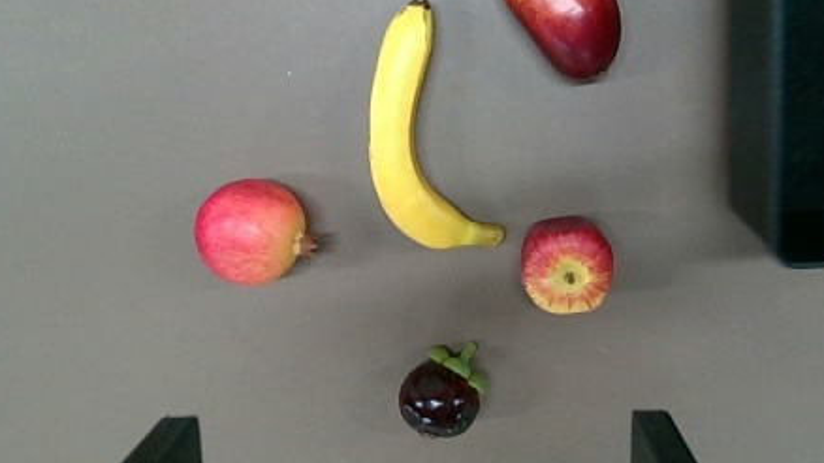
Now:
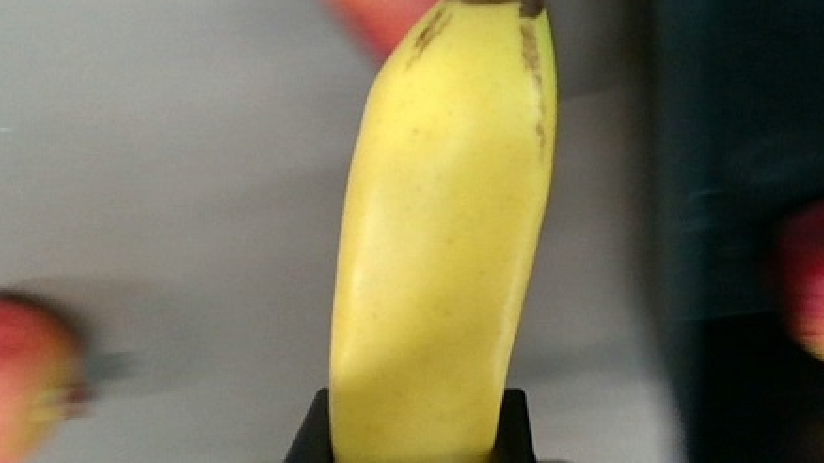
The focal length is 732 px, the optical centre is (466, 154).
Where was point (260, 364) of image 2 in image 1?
[419, 248]
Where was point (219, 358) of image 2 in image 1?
[392, 242]
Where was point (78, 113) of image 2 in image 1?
[337, 67]
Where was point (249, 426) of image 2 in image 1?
[403, 298]
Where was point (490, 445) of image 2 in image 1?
on the gripper
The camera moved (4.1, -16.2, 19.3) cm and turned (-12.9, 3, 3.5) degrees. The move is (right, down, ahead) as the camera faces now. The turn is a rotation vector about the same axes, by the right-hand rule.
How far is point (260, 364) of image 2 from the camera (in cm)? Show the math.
Match in image 1: (419, 248)
Lens distortion: small
Without the rotation = (419, 248) rotated by (12.9, -3, -3.5) degrees = (381, 86)
Parallax in y = 86 - 364 = -278 px
Pixels from centre = 86 - 154 = -68 px
Depth = (focal length * move down - pixels from centre * move ahead) / parallax = (732 * (-16.2) - (-68) * 19.3) / (-278) = (-11858.4 - (-1312.4)) / (-278) = -10546 / (-278) = 37.9 cm
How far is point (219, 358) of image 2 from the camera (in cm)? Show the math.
Match in image 1: (392, 242)
Lens distortion: small
Without the rotation = (392, 242) rotated by (12.9, -3, -3.5) degrees = (354, 82)
Parallax in y = 82 - 358 = -276 px
Pixels from centre = 82 - 154 = -72 px
Depth = (focal length * move down - pixels from centre * move ahead) / parallax = (732 * (-16.2) - (-72) * 19.3) / (-276) = (-11858.4 - (-1389.6)) / (-276) = -10468.8 / (-276) = 37.9 cm
